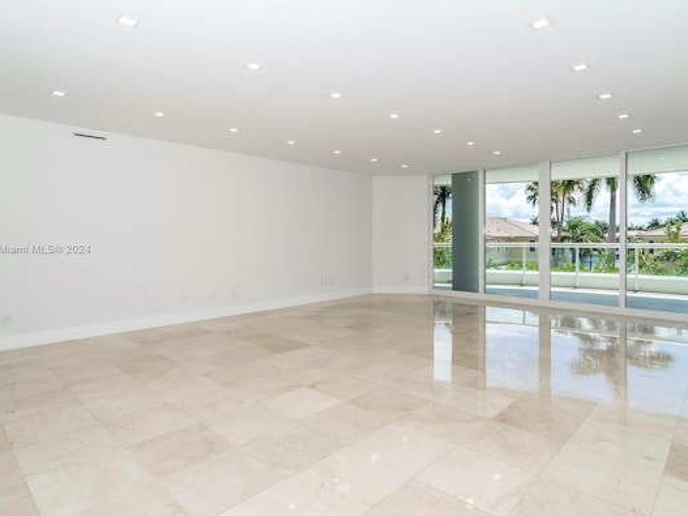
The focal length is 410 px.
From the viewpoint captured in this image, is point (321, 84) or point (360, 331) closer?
point (321, 84)

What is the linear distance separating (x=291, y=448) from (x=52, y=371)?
320 cm

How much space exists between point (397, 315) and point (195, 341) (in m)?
3.57

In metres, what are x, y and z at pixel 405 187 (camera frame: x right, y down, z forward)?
(1.55, -1.78, 10.37)

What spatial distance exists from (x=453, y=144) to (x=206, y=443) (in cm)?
579

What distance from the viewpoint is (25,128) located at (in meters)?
5.33

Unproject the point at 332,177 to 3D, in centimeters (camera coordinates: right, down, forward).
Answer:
(-27, -185, 937)

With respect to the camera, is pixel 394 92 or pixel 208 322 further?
pixel 208 322

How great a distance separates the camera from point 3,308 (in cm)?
522

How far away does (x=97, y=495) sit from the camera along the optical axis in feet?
7.59

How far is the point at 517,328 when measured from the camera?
6.48 metres

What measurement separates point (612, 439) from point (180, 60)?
14.9ft

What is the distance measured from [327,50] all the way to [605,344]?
202 inches

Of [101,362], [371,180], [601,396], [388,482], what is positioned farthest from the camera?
[371,180]

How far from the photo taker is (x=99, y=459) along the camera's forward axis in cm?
269

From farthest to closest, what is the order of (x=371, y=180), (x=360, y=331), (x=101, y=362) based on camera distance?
(x=371, y=180) > (x=360, y=331) > (x=101, y=362)

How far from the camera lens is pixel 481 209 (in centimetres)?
958

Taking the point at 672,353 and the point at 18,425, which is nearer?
the point at 18,425

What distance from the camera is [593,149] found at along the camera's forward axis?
7.43 metres

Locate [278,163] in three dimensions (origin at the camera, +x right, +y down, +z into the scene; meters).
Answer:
(-1.32, -1.90, 8.25)

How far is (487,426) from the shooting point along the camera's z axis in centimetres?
314

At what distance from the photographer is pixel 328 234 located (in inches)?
367

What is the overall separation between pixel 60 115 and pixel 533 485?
629 centimetres
